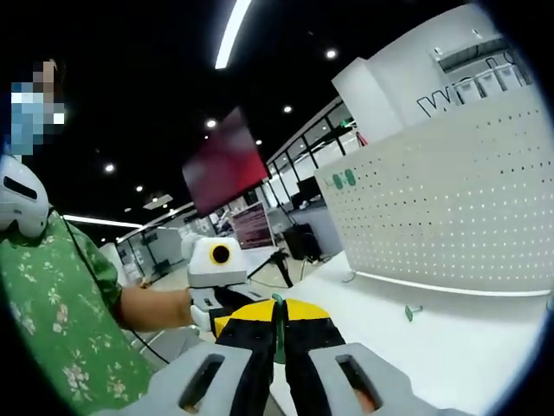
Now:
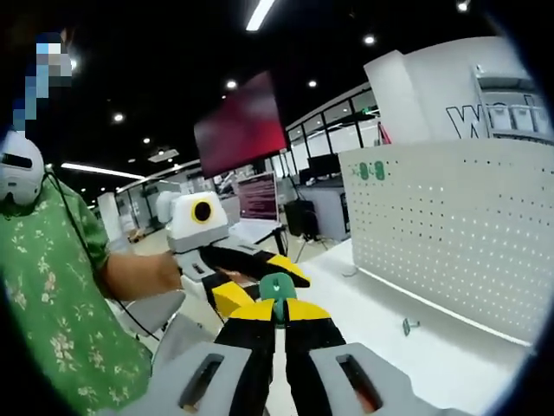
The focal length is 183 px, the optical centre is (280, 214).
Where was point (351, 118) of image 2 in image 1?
[331, 135]
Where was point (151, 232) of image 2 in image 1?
[158, 278]
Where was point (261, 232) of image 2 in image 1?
[261, 259]
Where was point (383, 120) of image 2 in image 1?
[359, 129]
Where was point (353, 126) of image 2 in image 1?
[335, 142]
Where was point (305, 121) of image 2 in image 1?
[288, 147]
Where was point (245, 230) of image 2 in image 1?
[247, 259]
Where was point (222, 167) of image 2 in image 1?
[215, 205]
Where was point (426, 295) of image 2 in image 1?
[424, 279]
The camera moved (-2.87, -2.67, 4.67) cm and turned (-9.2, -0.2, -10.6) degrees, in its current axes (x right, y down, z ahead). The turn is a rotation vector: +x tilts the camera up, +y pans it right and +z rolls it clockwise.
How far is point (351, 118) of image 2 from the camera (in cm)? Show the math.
Match in image 1: (331, 135)
Lens distortion: too large to triangulate
Estimated depth ≈ 344.3 cm
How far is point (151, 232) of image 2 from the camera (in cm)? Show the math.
Match in image 1: (158, 278)
Lens distortion: too large to triangulate
Estimated depth ≈ 488.7 cm
